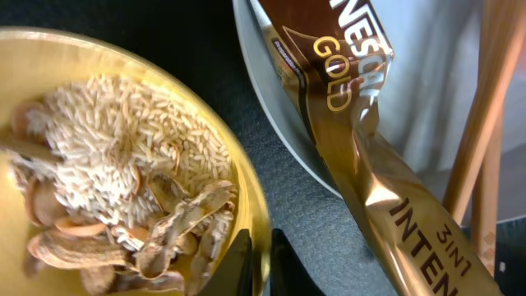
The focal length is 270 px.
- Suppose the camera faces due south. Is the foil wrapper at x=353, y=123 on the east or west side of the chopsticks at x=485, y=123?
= east
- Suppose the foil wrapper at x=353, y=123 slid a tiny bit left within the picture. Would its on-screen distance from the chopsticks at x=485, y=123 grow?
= yes
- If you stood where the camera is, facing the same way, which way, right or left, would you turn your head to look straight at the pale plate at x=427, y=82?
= right
